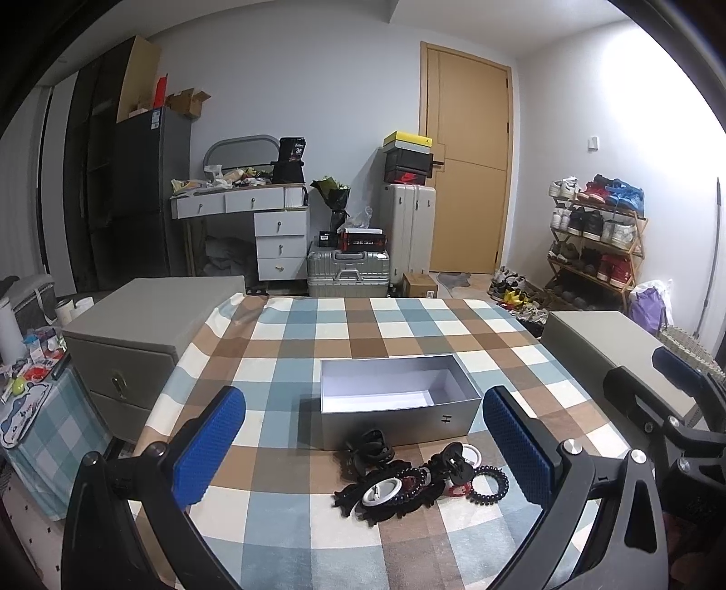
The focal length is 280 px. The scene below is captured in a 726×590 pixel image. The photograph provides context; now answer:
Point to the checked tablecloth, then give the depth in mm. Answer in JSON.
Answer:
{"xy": [318, 345], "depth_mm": 500}

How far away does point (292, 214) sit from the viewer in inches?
64.65

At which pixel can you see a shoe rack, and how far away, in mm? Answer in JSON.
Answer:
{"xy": [595, 241], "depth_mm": 1114}

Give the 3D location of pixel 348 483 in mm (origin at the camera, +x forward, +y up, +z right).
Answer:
(253, -181, -16)

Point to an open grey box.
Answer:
(399, 409)

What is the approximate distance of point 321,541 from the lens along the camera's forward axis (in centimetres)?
18.8

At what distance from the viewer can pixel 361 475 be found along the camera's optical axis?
0.251m

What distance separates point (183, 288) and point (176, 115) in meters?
1.784

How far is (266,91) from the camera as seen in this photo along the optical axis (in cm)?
158.7

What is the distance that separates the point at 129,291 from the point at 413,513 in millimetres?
826

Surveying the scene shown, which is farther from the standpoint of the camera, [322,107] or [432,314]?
[322,107]

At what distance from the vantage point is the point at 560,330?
1.707 ft

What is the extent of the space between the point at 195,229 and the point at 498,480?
2339 mm

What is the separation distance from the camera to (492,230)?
232.2 cm

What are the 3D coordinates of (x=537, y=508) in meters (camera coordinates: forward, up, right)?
(0.201, -0.214, 0.188)

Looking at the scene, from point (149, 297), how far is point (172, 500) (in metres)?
0.708

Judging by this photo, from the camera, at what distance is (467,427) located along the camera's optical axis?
306 millimetres

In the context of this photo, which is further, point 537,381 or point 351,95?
point 351,95

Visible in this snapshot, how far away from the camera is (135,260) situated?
154.1cm

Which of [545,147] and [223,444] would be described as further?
[545,147]
